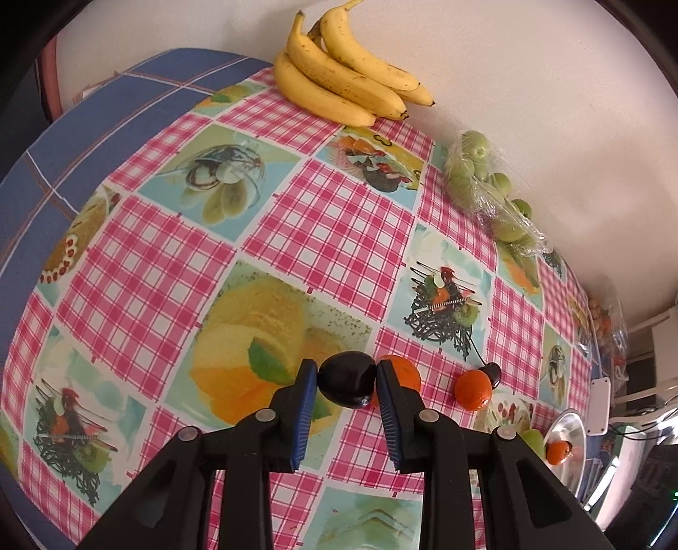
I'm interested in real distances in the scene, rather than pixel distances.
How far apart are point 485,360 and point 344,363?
0.601ft

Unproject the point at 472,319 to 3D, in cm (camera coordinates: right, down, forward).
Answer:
(12.8, 2.1, 23.6)

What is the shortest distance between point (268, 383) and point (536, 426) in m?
0.32

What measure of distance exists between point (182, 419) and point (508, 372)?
302 millimetres

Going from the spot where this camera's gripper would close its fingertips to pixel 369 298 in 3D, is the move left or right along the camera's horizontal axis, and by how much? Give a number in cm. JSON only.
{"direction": "right", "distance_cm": 2.0}

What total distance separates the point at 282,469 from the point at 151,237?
0.18 metres

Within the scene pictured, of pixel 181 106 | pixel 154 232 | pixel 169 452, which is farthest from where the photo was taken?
pixel 181 106

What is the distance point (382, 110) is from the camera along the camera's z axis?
0.24m

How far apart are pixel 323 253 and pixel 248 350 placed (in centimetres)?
9.3

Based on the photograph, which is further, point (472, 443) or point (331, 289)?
point (331, 289)

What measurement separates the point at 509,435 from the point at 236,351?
0.15 m

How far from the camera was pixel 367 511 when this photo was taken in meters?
0.14

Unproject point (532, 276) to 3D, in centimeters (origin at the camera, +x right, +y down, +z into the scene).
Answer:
(28.0, -3.1, 31.1)

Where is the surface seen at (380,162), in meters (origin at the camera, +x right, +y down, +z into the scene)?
(0.042, -0.153, 0.264)

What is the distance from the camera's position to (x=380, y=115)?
25.2 centimetres

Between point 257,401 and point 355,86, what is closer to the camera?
point 257,401

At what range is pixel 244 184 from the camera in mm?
195

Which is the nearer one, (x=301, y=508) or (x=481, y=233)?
(x=301, y=508)

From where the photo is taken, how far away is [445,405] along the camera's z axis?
0.642 feet

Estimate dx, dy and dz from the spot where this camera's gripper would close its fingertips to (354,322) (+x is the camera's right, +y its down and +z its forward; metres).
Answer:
(0.008, -0.017, 0.060)

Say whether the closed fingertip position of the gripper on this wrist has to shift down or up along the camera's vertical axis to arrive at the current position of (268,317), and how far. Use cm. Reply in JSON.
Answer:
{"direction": "up", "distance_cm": 2.2}

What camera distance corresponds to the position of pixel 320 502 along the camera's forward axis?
0.452 feet

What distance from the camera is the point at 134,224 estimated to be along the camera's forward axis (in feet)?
0.49

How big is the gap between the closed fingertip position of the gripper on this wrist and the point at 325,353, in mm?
48

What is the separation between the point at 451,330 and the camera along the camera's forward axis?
22.2 centimetres

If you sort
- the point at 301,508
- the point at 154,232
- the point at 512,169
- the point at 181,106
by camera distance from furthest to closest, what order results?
the point at 512,169
the point at 181,106
the point at 154,232
the point at 301,508

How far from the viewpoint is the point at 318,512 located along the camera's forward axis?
0.440ft
